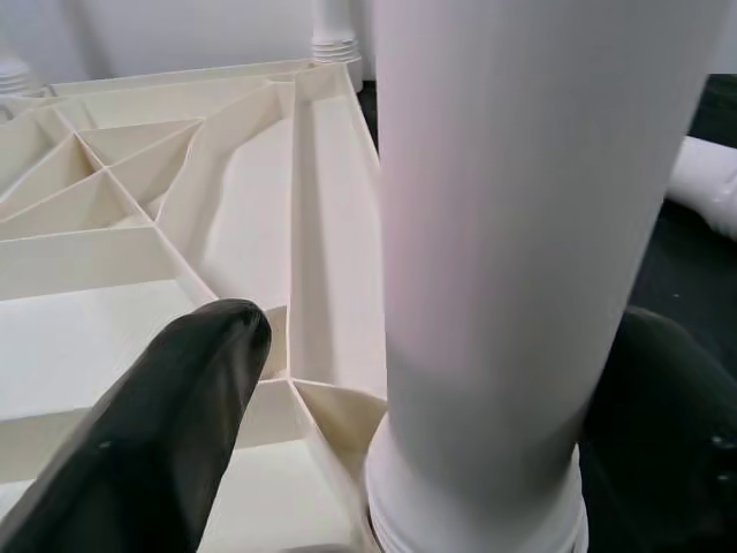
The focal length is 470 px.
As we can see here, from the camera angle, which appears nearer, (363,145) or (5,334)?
(5,334)

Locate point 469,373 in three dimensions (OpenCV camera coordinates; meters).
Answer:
(0.014, 0.014, 0.062)

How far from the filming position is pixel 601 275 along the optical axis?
0.06 metres

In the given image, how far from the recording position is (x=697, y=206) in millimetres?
256

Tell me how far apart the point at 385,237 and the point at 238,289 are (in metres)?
0.17

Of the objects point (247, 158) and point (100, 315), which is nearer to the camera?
point (100, 315)

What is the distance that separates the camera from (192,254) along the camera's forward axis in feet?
0.84

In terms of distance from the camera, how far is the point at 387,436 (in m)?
0.09

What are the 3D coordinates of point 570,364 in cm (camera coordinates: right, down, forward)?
(2.7, 1.3, 6.2)

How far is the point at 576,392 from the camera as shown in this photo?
6.7 centimetres

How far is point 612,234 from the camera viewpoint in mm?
53

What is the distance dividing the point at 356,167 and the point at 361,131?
0.190 feet

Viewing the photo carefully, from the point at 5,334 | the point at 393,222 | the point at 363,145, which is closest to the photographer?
the point at 393,222

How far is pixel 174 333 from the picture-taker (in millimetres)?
73

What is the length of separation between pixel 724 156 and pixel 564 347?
25.0 centimetres

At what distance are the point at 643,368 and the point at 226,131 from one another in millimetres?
390

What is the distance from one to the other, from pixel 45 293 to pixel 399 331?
26.2 cm

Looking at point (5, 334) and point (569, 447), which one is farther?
point (5, 334)

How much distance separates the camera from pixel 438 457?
0.244 ft

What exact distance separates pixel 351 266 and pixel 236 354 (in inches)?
5.49

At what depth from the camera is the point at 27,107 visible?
44.3 centimetres

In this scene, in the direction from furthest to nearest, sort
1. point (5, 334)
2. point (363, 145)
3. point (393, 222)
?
point (363, 145) → point (5, 334) → point (393, 222)

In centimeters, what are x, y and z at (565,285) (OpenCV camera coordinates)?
(2.3, 0.2, 5.5)
